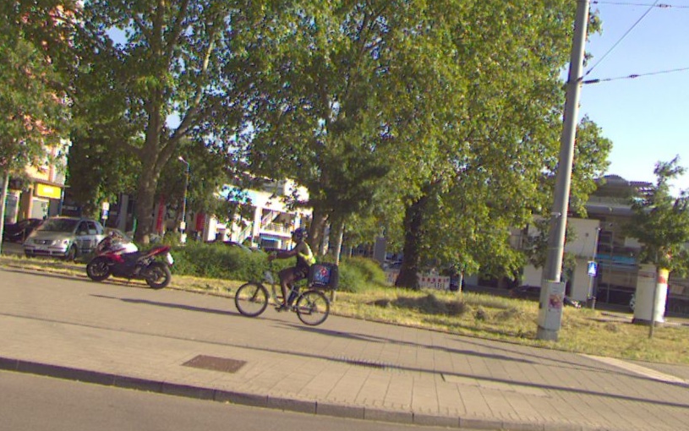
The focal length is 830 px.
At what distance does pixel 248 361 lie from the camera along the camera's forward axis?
35.4 ft

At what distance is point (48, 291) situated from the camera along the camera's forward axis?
53.4 ft

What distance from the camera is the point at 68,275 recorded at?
64.1ft

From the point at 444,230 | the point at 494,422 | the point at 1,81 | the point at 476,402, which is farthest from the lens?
the point at 444,230

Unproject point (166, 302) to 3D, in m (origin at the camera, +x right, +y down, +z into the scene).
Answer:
(-3.68, 1.73, 17.09)

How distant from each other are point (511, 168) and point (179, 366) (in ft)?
121

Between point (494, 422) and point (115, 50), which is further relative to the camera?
point (115, 50)

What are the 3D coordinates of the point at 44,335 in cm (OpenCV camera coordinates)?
(-392, 150, 1073)

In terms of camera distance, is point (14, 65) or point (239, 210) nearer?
point (14, 65)

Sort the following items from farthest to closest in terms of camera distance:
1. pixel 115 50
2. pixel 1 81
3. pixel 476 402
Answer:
1. pixel 115 50
2. pixel 1 81
3. pixel 476 402

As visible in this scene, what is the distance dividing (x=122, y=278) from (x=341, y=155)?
595 cm

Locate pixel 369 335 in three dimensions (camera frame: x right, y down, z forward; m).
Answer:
(0.47, 2.27, 16.22)

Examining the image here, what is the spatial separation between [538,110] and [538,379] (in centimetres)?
2619

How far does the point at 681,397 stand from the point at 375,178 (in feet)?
32.2

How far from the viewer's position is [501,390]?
11.7 meters

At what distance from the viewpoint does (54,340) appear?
10275 mm

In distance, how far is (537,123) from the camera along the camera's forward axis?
3809cm

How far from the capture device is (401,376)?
11633 mm

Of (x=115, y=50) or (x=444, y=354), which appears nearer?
(x=444, y=354)

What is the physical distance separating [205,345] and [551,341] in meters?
10.2

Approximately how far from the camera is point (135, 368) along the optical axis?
880 cm

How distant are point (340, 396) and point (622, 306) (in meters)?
60.5

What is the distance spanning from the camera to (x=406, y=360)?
1356cm
